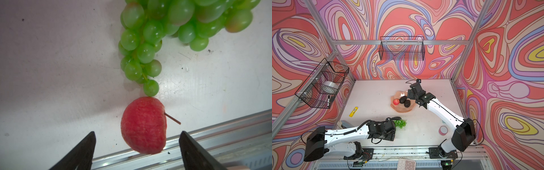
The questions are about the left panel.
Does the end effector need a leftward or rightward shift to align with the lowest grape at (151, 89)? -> right
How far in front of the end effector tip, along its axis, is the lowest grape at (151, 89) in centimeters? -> 3.2
